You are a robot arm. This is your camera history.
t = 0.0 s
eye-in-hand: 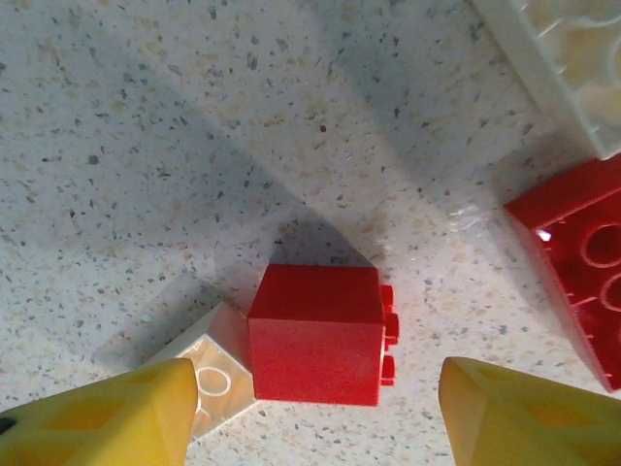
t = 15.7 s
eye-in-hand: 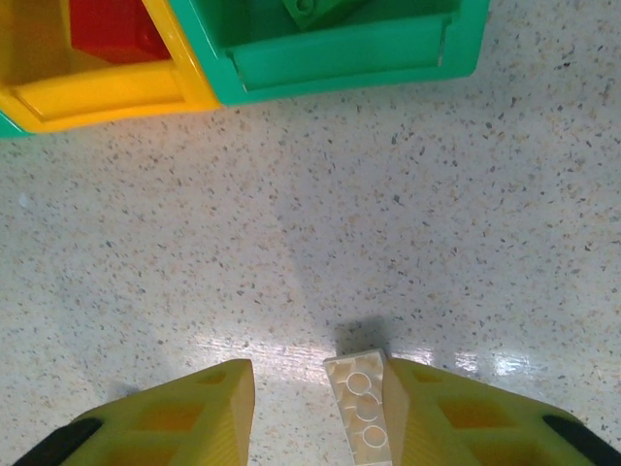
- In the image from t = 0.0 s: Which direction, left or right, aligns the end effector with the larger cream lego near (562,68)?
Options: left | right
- right
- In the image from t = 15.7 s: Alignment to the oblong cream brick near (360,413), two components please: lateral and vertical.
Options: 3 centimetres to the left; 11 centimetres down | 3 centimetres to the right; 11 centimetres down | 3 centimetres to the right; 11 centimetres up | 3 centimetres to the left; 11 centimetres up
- 3 centimetres to the right; 11 centimetres down
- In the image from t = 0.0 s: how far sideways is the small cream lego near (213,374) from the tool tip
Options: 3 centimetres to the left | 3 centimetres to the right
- 3 centimetres to the left
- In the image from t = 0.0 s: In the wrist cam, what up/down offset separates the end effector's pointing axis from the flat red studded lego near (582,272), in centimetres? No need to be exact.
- 2 centimetres up
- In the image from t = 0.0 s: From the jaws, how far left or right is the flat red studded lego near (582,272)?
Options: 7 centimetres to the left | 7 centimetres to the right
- 7 centimetres to the right
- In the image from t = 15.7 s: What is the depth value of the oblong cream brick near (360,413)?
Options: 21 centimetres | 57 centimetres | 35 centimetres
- 21 centimetres
